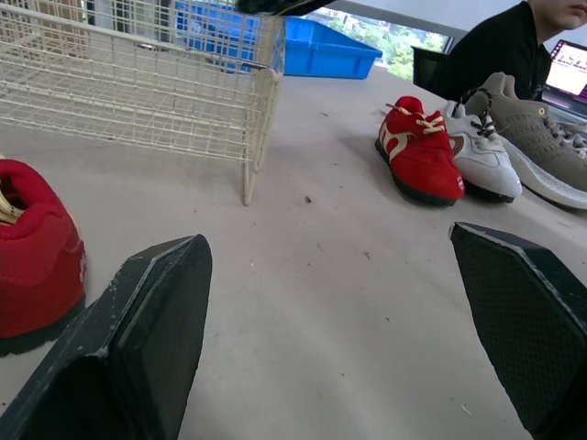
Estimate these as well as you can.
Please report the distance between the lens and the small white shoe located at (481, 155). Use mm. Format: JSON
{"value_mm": 409}
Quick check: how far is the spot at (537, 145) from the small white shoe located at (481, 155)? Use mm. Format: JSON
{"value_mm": 107}
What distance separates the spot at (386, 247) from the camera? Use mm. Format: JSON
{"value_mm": 286}
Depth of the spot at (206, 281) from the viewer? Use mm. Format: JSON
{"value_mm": 96}
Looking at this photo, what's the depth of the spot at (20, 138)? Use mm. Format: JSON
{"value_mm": 277}
